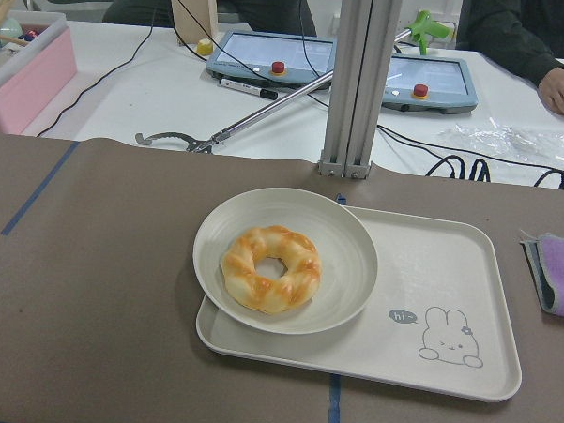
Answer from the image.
**Question:** Which is closer to where the photo was taken from, the surface at (x=358, y=68) or the surface at (x=201, y=357)? Answer in a sentence.
**Answer:** The surface at (x=201, y=357) is nearer the lens.

**Question:** Can you see whether the surface at (x=411, y=407) or the surface at (x=559, y=273) is farther from the camera? Answer in a sentence.
**Answer:** The surface at (x=559, y=273), it's more distant.

**Question:** Find out if the surface at (x=518, y=318) is farther than 700 millimeters from the camera
Return a boolean.
**Answer:** False

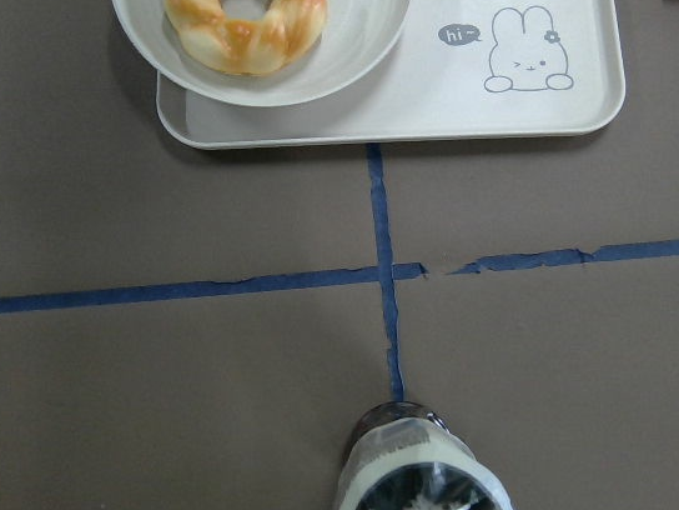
**Question:** Find out if the surface at (x=115, y=39) is farther than 930 millimeters from the camera
Return a boolean.
**Answer:** False

